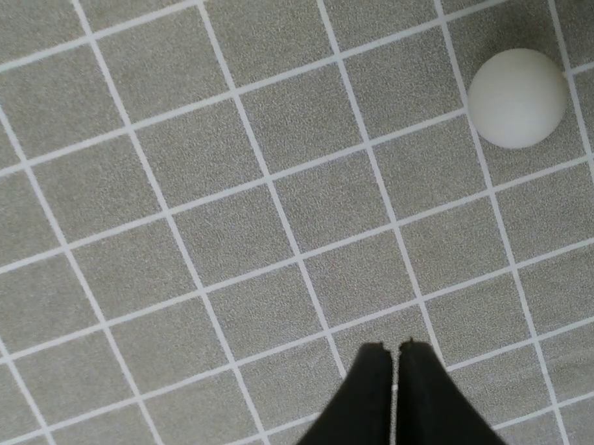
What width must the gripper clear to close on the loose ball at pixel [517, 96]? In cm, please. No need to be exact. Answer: 4
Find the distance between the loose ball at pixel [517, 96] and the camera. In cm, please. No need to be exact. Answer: 23
